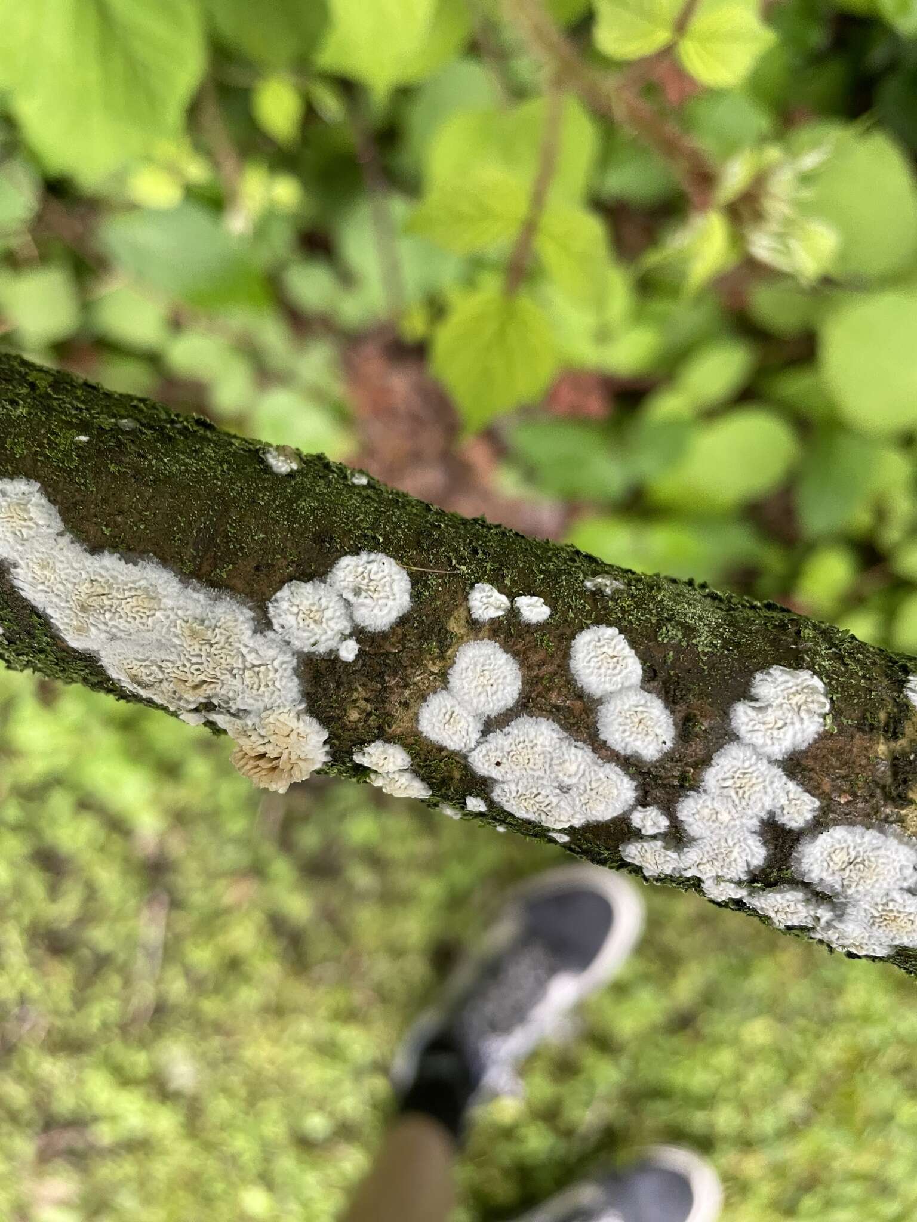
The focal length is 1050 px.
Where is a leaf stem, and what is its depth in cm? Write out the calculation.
Location: (538, 191)
Opposite edges: (511, 296), (557, 83)
Size in pixels = sqrt((557 - 511)^2 + (296 - 83)^2) = 218 px
True size: about 9.0 cm
Depth = focal length * true size / size in pixels = 1050 * 9.0 / 218 = 43.3 cm
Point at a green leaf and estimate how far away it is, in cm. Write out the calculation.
Location: (669, 545)
Opposite edges: (569, 536), (759, 552)
Size in pixels = sqrt((759 - 569)^2 + (552 - 536)^2) = 191 px
True size: about 12.0 cm
Depth = focal length * true size / size in pixels = 1050 * 12.0 / 191 = 66.0 cm
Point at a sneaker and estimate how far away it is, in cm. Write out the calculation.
Location: (526, 977)
Opposite edges: (403, 1094), (624, 876)
Size in pixels = sqrt((624 - 403)^2 + (1094 - 876)^2) = 310 px
True size: about 24.4 cm
Depth = focal length * true size / size in pixels = 1050 * 24.4 / 310 = 82.6 cm
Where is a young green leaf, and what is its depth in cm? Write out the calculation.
Location: (493, 353)
Opposite edges: (477, 428), (500, 287)
Size in pixels = sqrt((500 - 477)^2 + (428 - 287)^2) = 143 px
True size: about 6.3 cm
Depth = focal length * true size / size in pixels = 1050 * 6.3 / 143 = 46.3 cm
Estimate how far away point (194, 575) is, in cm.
33.6
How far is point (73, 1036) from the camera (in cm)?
75.8
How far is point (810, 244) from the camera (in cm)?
42.6
